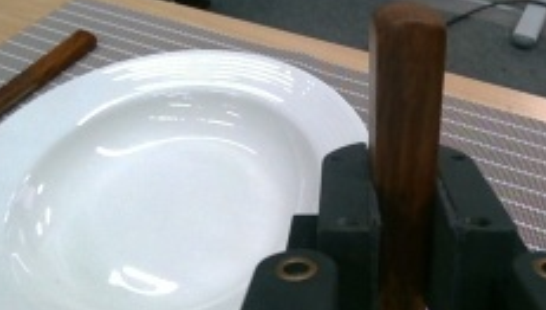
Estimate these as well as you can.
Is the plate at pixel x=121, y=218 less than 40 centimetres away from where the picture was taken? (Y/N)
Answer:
Y
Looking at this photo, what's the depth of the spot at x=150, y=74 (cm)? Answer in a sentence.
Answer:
Relative to the camera, the spot at x=150, y=74 sits at a depth of 32.9 centimetres.
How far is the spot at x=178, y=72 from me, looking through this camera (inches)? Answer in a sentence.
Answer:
The spot at x=178, y=72 lies at roughly 12.9 inches from the camera.
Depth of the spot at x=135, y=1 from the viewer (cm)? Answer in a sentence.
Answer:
The camera is separated from the spot at x=135, y=1 by 46.2 centimetres.
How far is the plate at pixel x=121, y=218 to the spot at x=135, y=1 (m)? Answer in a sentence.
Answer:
distance from the plate at pixel x=121, y=218 to the spot at x=135, y=1 is roughly 0.245 metres
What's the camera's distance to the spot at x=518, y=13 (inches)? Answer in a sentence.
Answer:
From where the picture was taken, the spot at x=518, y=13 is about 60.9 inches away.
